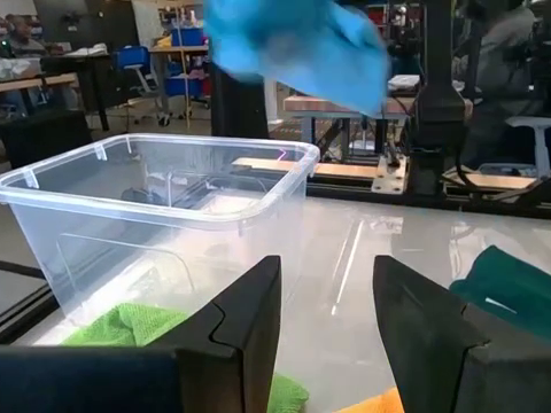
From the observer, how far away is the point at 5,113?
3.242m

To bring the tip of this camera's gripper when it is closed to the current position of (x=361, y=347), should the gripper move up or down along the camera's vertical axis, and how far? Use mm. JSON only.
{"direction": "down", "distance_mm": 107}

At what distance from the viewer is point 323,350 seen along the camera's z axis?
330mm

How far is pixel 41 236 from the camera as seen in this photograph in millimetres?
322

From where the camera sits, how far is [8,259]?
2.181m

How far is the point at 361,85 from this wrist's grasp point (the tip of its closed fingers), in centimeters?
24.1

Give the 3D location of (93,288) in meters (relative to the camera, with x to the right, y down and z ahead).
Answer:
(-0.164, 0.074, 0.343)

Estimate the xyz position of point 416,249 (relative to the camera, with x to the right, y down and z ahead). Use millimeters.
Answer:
(182, 56, 471)

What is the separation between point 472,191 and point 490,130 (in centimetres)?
120.4

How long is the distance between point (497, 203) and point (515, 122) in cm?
116.1

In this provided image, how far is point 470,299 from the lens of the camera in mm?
321

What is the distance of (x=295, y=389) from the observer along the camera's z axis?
27.6 centimetres

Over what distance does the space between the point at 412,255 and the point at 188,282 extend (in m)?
0.292

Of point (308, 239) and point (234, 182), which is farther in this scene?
point (308, 239)

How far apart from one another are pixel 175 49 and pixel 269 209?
473.9 centimetres

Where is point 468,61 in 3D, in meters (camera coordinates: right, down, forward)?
(0.848, -0.637, 1.577)

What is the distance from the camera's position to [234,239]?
10.32 inches

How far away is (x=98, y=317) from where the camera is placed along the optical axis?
36.7 centimetres

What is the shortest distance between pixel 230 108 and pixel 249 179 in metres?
3.177

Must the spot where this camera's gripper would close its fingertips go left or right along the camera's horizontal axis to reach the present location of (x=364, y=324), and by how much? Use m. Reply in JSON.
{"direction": "right", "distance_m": 0.070}

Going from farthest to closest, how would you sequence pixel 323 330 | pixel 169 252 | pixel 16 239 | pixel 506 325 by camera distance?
pixel 16 239, pixel 323 330, pixel 169 252, pixel 506 325

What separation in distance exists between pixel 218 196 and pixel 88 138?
136.39 inches

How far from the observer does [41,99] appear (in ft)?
11.239

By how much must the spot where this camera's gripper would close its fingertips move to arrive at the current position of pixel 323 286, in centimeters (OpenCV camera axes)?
(3.7, 7.0, 30.7)

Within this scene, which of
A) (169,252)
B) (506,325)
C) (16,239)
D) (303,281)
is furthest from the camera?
(16,239)

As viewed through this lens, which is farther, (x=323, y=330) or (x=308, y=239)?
(x=308, y=239)

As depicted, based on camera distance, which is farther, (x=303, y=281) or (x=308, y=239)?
(x=308, y=239)
